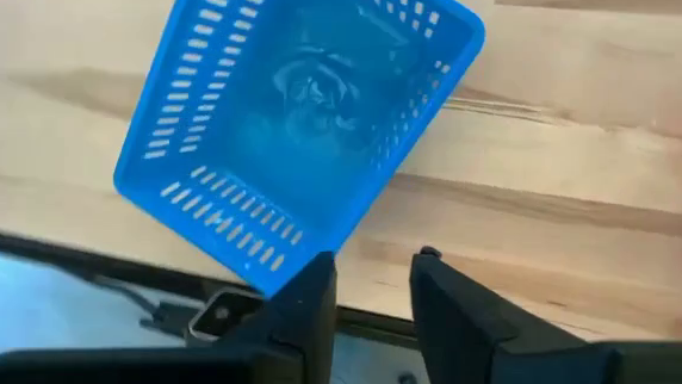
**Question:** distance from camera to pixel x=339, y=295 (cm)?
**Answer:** Around 25.3 centimeters.

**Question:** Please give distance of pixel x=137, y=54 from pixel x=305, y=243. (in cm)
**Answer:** 15.3 centimeters

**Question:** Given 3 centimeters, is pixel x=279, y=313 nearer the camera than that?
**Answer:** no

